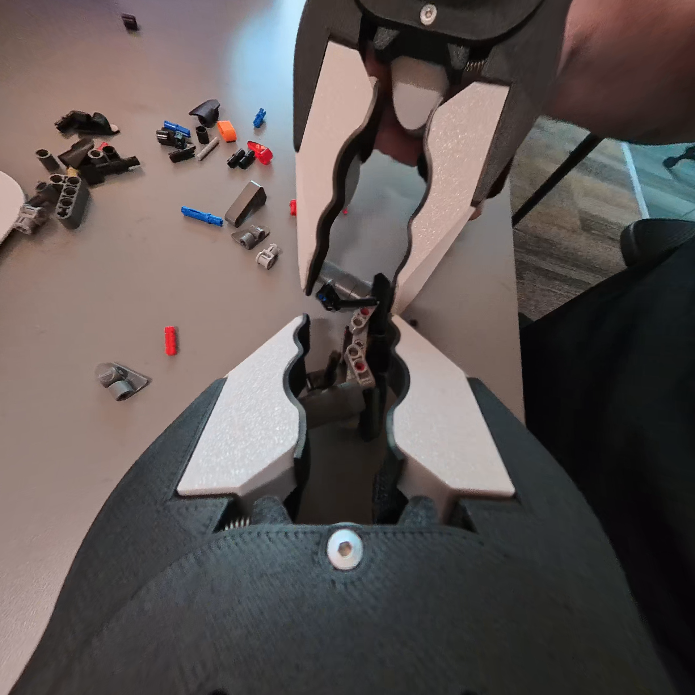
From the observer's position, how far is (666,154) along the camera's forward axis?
6.638 ft

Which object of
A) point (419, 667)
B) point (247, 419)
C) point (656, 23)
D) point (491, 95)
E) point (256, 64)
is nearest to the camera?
point (419, 667)

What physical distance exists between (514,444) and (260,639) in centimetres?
6.4

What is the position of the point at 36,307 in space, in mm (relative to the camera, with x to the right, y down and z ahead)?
(-155, -20, 146)

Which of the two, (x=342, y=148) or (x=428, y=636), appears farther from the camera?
(x=342, y=148)

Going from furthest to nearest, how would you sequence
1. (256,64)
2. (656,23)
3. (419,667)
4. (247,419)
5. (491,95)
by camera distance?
1. (256,64)
2. (656,23)
3. (491,95)
4. (247,419)
5. (419,667)

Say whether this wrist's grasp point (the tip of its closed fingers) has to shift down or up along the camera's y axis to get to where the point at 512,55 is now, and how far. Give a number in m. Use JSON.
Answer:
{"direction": "up", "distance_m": 0.090}

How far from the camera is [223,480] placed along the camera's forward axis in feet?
0.209

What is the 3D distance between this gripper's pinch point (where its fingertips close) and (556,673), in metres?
0.131

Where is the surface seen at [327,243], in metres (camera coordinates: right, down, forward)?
(-0.010, -0.053, 0.149)

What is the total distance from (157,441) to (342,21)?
0.528ft

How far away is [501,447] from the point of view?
0.233 ft

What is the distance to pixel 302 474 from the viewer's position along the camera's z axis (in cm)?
7.5

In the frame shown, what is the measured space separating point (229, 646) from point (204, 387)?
0.125 metres

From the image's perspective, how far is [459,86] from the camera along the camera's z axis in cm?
12.1

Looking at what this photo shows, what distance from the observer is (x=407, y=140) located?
6.49 inches

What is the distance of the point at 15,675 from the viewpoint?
0.335 ft

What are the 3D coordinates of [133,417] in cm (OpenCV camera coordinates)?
(-10.1, 3.3, 13.8)

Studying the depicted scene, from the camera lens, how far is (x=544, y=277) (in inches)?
52.35

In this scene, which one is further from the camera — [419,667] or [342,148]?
[342,148]

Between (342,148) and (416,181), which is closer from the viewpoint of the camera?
(342,148)

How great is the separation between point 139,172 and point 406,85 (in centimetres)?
16.9

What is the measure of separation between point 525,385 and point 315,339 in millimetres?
155

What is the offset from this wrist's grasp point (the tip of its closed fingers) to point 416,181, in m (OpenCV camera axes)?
(0.057, -0.122, 0.089)

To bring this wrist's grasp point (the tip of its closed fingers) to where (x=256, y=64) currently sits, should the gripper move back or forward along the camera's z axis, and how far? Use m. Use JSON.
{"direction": "forward", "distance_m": 0.098}

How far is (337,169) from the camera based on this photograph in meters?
0.129

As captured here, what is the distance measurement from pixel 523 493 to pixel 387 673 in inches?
1.63
